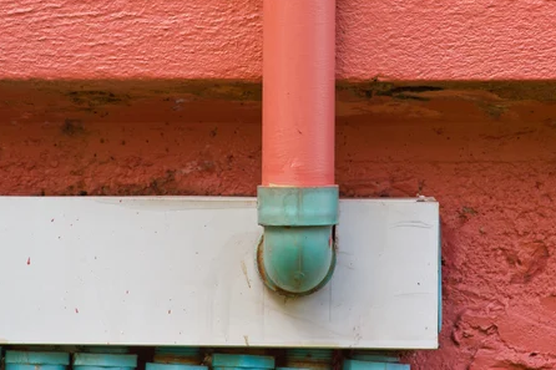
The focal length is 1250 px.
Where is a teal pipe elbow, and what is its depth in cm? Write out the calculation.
Location: (297, 237)
Edges: (294, 295), (299, 187)
Size in the image = √((299 - 294)² + (295 - 187)²) = 108 px
True size ≈ 9.6 cm
Depth = focal length × true size / size in the image = 1250 × 9.6 / 108 = 111.1 cm
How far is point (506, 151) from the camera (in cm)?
125.4
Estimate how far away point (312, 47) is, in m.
1.110
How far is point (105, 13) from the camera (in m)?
1.161
